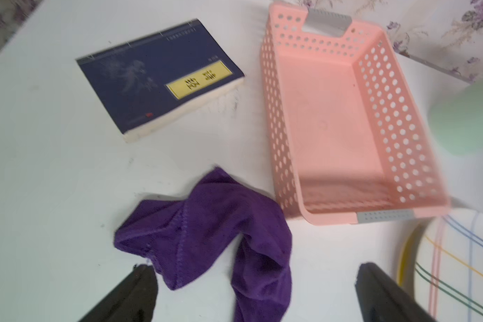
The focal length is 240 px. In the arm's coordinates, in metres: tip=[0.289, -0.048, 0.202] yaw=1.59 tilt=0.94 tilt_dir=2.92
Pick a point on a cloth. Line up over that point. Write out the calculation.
Cloth: pixel (218, 236)
Going straight down, the gripper lands at: (206, 263)
Gap right in the image: about 0.008 m
Gap up in the image: about 0.026 m
Image right, in the arm's axes = (cos(yaw), sin(yaw)) = (cos(1.59), sin(1.59)) = (-0.019, 1.000)
Image up, in the arm's axes = (-sin(yaw), cos(yaw)) = (-1.000, -0.019)
Move = gap right * image right + gap up * image up = 0.008 * (-0.019, 1.000) + 0.026 * (-1.000, -0.019) = (-0.026, 0.008) m
New position = tip + move = (0.289, -0.048) + (-0.026, 0.008) = (0.263, -0.040) m
Distance to move = sqrt((-0.026)^2 + 0.008^2) = 0.027 m
Lined up to begin with (within 0.02 m)? 0.027 >= 0.02, so no
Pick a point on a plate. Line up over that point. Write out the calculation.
Plate: pixel (472, 279)
Going straight down, the gripper lands at: (206, 263)
Gap right in the image: about 0.354 m
Gap up in the image: about -0.020 m
Image right, in the arm's axes = (cos(yaw), sin(yaw)) = (cos(1.59), sin(1.59)) = (-0.019, 1.000)
Image up, in the arm's axes = (-sin(yaw), cos(yaw)) = (-1.000, -0.019)
Move = gap right * image right + gap up * image up = 0.354 * (-0.019, 1.000) + (-0.020) * (-1.000, -0.019) = (0.013, 0.354) m
New position = tip + move = (0.289, -0.048) + (0.013, 0.354) = (0.302, 0.306) m
Distance to move = sqrt(0.013^2 + 0.354^2) = 0.354 m
Lined up to begin with (within 0.02 m)? 0.354 >= 0.02, so no
